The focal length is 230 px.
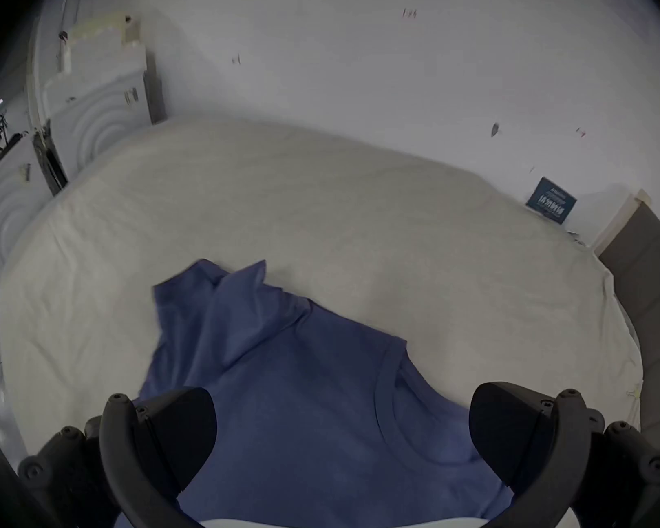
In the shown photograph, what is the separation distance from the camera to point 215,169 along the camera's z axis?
483 millimetres

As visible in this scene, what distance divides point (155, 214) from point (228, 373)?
35.7 centimetres

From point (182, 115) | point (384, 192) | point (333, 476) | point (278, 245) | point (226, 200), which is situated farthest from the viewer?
point (182, 115)

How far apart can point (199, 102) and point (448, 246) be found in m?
1.252

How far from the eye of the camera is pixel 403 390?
215mm

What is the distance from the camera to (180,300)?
0.814 feet

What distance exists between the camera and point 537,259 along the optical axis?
1.241 ft

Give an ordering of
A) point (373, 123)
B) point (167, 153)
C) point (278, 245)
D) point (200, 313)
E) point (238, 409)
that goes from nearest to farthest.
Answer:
1. point (238, 409)
2. point (200, 313)
3. point (278, 245)
4. point (167, 153)
5. point (373, 123)

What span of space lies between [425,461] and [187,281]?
34.6 cm

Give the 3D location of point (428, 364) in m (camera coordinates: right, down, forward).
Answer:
(0.114, 0.118, 0.239)

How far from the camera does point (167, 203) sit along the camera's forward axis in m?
0.395

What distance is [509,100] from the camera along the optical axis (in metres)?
0.422

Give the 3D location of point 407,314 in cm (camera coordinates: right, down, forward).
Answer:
(9.9, 6.4, 28.2)

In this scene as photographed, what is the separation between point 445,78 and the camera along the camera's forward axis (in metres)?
0.477

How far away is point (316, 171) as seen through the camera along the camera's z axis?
501 mm

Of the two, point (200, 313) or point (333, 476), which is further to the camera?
point (200, 313)

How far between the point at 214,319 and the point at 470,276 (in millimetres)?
369

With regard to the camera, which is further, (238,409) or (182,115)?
(182,115)

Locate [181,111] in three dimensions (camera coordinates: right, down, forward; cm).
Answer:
(-82.1, -83.3, 92.1)

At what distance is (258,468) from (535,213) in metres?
0.901

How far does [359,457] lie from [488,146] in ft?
2.703

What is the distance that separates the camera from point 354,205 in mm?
423

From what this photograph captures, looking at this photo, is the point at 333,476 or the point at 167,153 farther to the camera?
the point at 167,153
